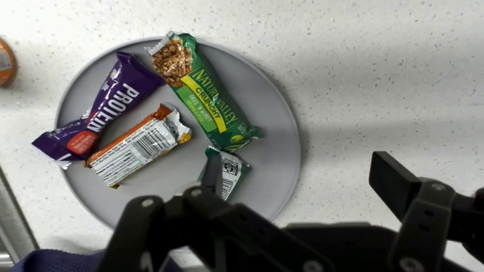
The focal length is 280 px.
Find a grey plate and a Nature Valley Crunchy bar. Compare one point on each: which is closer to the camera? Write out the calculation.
Grey plate: at (271, 154), depth ≈ 31.5 cm
Nature Valley Crunchy bar: at (187, 73), depth ≈ 24.8 cm
Comparison: 24.8 < 31.5
Answer: Nature Valley Crunchy bar
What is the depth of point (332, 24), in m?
0.262
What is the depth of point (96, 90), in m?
0.278
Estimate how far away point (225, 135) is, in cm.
27.9
